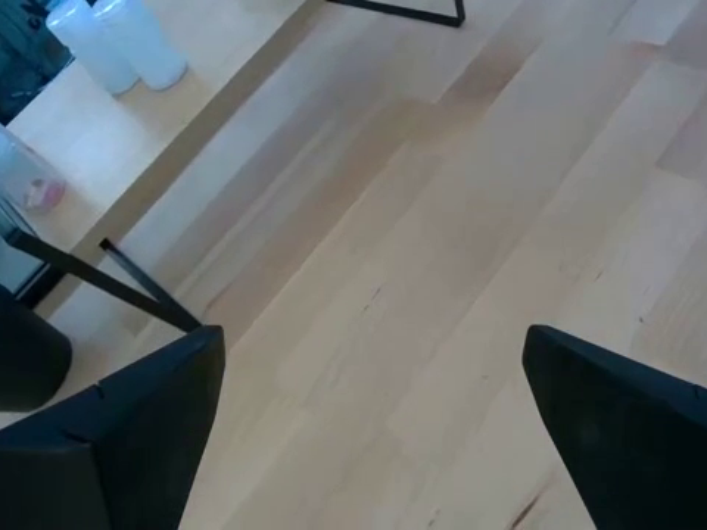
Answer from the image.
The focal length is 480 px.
Q: Operator question: how far should I jog the arm left/right and up/down to center on the white-capped bottle seen at (136, 36)? [inches]
A: left 5.5; up 3.7
Q: How far forward until the jaws are level with the white-capped bottle seen at (136, 36)? [inches] Number only.
A: 10.0
